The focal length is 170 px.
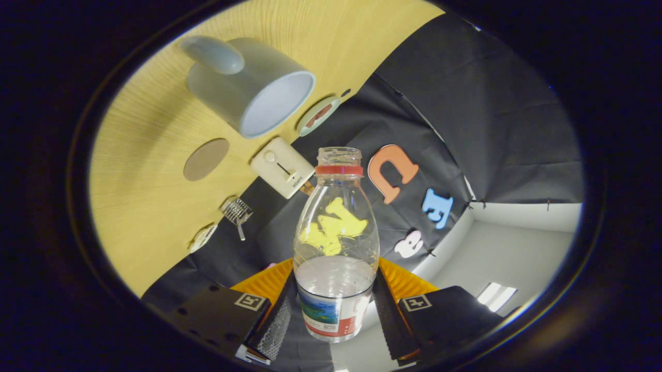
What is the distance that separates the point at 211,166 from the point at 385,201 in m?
0.905

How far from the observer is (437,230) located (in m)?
1.200

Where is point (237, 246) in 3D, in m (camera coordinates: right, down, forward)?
(-0.544, 0.345, 0.779)

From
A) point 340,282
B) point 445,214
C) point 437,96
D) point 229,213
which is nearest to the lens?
point 340,282

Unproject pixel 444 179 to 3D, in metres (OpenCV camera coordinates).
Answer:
(0.808, -0.114, 1.073)

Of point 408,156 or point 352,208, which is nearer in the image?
point 352,208

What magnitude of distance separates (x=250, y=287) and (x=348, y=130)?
0.860 meters

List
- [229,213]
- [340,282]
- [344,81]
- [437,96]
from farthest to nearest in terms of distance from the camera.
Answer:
[437,96] → [229,213] → [344,81] → [340,282]

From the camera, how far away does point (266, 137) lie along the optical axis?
405mm

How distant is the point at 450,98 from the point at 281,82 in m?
0.981

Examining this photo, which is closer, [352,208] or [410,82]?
[352,208]

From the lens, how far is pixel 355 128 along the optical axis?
820mm

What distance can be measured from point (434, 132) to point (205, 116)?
1216 millimetres

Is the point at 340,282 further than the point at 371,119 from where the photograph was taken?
No

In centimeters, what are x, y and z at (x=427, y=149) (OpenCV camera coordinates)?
(60.2, -32.2, 96.6)

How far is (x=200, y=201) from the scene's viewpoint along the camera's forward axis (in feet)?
1.091

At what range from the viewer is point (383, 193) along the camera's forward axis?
96.1 cm

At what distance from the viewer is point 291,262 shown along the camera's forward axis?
0.122 metres

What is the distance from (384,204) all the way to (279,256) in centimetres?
69.9

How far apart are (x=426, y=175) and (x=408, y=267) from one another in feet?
2.863

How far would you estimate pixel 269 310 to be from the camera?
6.1cm

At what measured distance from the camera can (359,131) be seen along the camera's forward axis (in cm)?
83.1

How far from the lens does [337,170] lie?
100 millimetres
